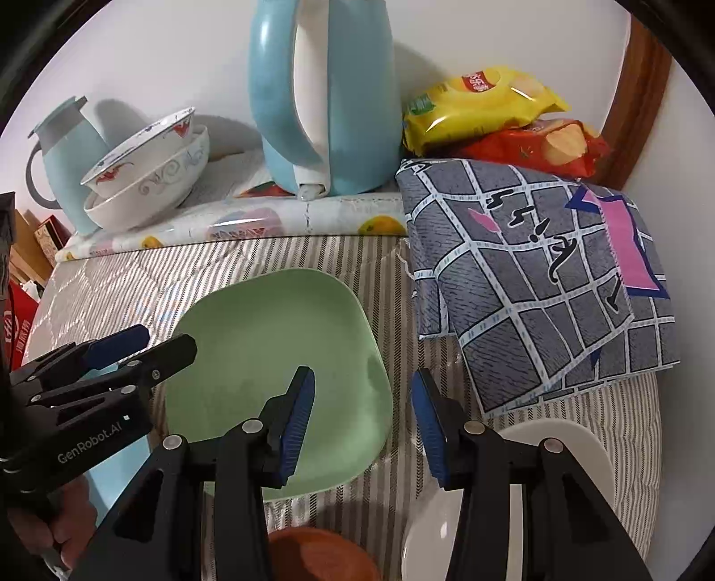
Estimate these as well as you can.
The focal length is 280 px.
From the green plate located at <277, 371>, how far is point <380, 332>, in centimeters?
7

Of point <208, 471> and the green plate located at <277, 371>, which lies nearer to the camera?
point <208, 471>

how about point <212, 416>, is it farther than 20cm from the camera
Nope

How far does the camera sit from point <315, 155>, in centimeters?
18

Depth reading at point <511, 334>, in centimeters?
12

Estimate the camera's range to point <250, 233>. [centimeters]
22

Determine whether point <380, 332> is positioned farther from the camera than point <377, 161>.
Nope

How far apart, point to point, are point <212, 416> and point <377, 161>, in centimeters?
24

